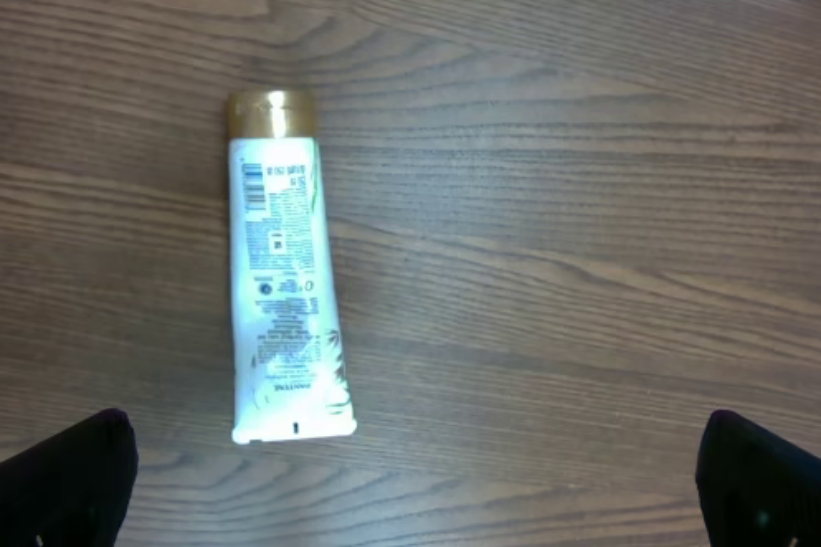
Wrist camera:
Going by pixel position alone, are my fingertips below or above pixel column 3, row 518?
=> above
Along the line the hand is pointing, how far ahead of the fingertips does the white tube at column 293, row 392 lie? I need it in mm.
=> ~183mm
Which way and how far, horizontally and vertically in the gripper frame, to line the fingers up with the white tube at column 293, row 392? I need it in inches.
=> 2.7in to the left and 5.8in down
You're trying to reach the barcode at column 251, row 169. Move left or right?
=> left
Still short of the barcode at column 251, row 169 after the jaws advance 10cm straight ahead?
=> yes
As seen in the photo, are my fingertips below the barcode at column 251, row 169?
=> yes
